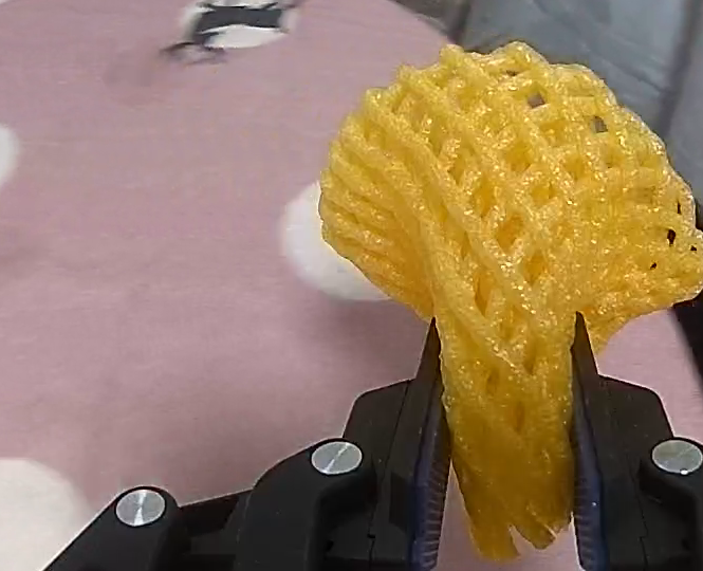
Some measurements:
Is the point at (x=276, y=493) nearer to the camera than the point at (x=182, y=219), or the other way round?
The point at (x=276, y=493).
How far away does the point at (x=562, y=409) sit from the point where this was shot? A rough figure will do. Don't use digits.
Nine centimetres.
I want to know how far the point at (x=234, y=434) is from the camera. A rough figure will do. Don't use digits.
Twenty-one centimetres.
